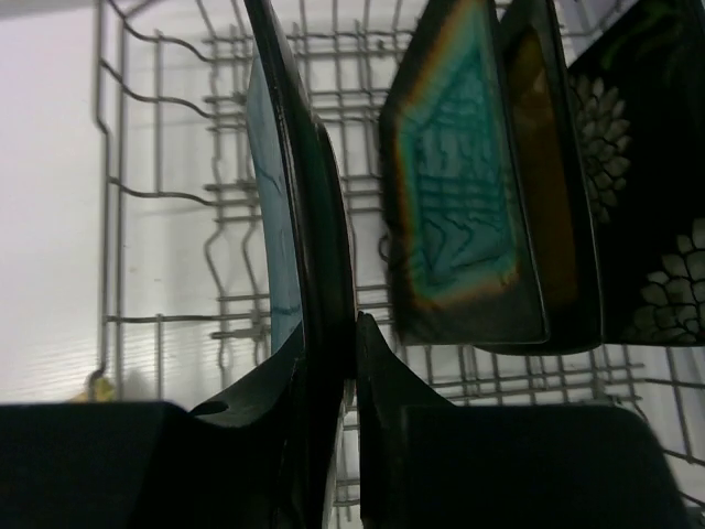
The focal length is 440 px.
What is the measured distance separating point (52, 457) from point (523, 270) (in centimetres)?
19.6

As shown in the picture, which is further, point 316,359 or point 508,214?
point 508,214

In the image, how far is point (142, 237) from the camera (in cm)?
38.0

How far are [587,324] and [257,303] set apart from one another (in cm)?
26.1

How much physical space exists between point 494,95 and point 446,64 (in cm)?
6.1

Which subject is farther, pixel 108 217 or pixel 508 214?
pixel 108 217

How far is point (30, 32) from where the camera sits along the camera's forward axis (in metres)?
0.409

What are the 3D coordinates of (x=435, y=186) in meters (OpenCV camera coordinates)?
(0.057, -0.057, 0.305)

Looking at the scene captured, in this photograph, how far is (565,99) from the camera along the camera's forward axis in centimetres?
19.8

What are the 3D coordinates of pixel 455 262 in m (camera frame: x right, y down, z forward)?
(0.065, -0.003, 0.281)

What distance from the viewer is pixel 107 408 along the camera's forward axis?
0.113 feet

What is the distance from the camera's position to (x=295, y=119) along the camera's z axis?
10.2cm

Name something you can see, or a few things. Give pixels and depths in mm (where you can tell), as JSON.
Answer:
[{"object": "plain teal plate", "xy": [301, 209], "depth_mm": 102}, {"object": "grey wire dish rack", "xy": [166, 198]}]

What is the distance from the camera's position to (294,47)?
1.355 ft

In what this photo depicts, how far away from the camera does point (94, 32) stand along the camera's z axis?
41.2cm

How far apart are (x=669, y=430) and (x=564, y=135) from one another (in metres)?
0.315

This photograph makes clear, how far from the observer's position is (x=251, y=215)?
386 mm

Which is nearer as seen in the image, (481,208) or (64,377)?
(481,208)
